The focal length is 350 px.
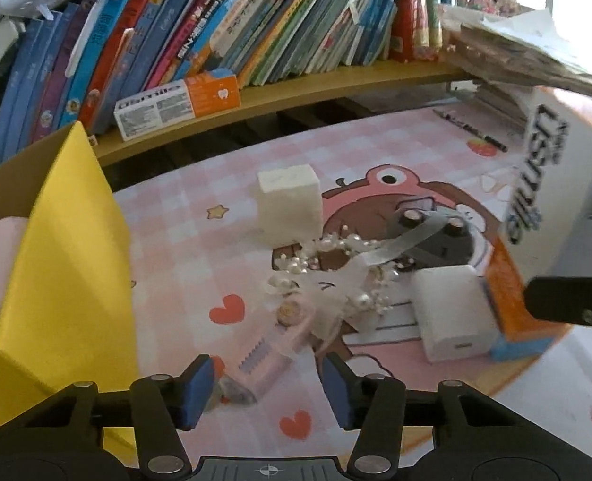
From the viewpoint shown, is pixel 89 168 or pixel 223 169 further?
pixel 223 169

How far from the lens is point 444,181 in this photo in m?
0.317

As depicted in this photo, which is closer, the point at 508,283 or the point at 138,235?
the point at 508,283

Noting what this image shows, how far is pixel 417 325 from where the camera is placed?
0.207 metres

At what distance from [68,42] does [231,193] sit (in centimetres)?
28.8

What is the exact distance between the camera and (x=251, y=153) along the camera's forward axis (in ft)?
1.262

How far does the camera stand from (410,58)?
499 mm

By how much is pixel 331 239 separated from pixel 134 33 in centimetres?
34.6

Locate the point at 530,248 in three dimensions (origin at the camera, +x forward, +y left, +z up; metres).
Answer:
(0.145, -0.114, -0.001)

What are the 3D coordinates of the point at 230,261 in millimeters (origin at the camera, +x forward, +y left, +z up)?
(263, 49, -16)

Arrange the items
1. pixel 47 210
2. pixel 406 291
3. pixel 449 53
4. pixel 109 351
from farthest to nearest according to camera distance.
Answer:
pixel 449 53 → pixel 406 291 → pixel 109 351 → pixel 47 210

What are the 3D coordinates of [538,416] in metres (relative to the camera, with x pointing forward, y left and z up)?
(0.149, -0.144, -0.096)

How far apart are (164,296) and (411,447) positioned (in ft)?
0.633

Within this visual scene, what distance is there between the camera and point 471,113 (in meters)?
0.441

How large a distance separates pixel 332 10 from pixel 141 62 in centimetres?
26.3

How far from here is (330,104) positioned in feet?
2.038

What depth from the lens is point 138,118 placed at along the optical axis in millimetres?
357

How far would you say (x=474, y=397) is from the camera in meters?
0.078

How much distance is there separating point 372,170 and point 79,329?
0.287 metres

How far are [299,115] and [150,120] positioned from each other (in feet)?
1.064

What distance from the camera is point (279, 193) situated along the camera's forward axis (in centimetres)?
23.9

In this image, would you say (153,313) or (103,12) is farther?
(103,12)

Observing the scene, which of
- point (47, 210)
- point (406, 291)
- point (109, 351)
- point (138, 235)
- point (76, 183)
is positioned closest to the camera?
point (47, 210)
